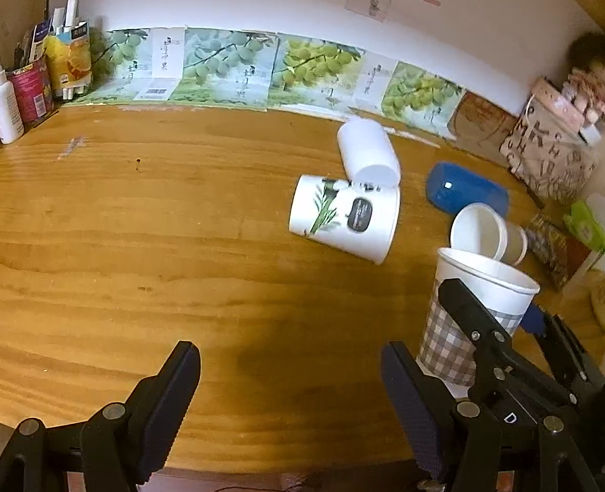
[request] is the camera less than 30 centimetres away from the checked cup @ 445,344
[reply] Yes
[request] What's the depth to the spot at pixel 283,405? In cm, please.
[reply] 19.2 centimetres
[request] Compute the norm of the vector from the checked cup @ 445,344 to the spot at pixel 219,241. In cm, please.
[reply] 19.5 centimetres
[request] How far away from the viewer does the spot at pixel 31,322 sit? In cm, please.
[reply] 17.4 centimetres
